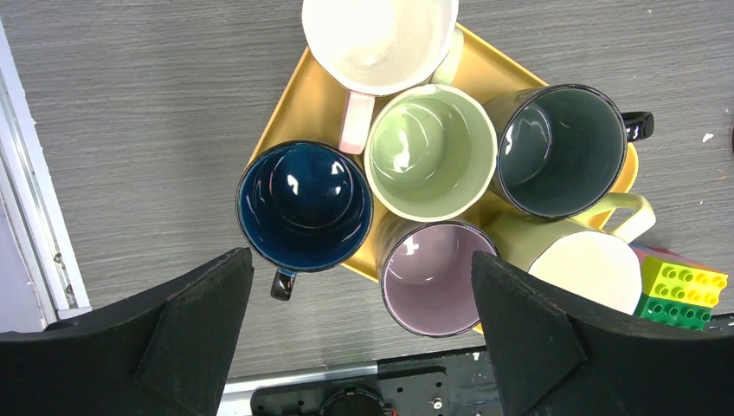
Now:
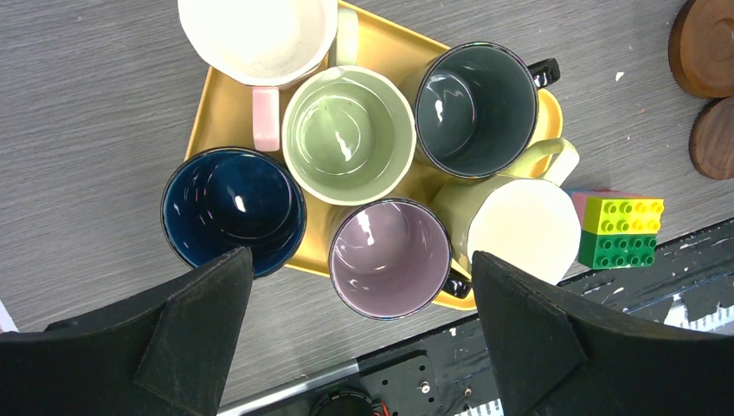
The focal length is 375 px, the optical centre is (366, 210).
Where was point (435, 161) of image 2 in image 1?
[506, 192]
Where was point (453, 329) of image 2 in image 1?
[477, 354]
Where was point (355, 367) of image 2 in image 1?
[374, 368]
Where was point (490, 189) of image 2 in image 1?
[558, 234]
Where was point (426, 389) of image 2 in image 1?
[438, 405]
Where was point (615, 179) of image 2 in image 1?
[676, 242]
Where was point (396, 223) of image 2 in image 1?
[447, 240]
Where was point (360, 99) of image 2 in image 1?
[440, 114]
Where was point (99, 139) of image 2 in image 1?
[184, 105]
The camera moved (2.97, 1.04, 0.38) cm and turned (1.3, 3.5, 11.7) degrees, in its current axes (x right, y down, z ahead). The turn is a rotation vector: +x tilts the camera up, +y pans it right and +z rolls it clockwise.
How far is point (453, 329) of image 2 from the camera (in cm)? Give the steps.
Same point in image 1: (477, 354)
Lens distortion: small
Without the rotation = (477, 354) rotated by (-1.3, -3.5, -11.7) degrees = (481, 338)
Disparity in x = 481 - 453 = 28 px
Pixels from centre = 481 - 366 = 115 px
Depth = (focal length * move right - pixels from centre * move ahead) / disparity = (375 * 2.97 - 115 * 0.38) / 28 = (1113.75 - 43.7) / 28 = 1070.05 / 28 = 38.2 cm
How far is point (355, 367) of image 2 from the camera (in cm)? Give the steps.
Same point in image 1: (374, 368)
Lens distortion: small
Without the rotation = (374, 368) rotated by (-1.3, -3.5, -11.7) degrees = (384, 375)
Disparity in x = 384 - 355 = 29 px
Pixels from centre = 384 - 366 = 18 px
Depth = (focal length * move right - pixels from centre * move ahead) / disparity = (375 * 2.97 - 18 * 0.38) / 29 = (1113.75 - 6.84) / 29 = 1106.91 / 29 = 38.2 cm
